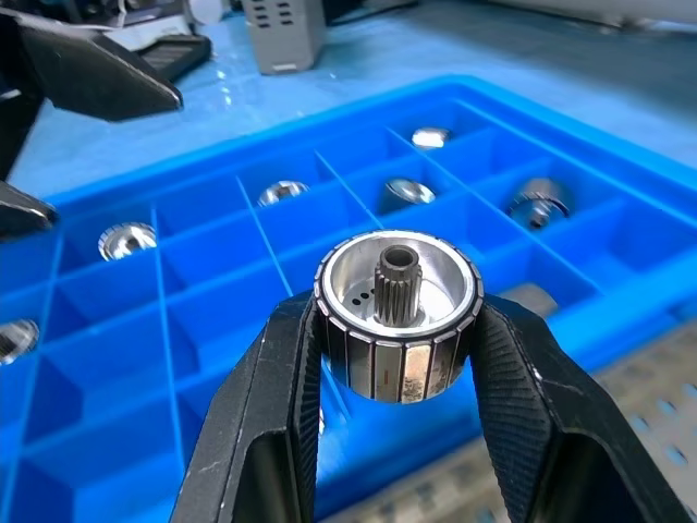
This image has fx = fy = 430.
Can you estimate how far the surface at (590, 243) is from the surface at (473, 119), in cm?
12.7 cm.
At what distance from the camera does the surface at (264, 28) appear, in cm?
52.8 cm.
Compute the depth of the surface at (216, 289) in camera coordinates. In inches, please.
7.8 in.
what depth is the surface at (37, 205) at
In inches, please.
5.3 in.
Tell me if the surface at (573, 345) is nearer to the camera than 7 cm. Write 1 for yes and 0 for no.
0
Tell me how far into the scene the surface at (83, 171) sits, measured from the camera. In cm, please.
41.7 cm.
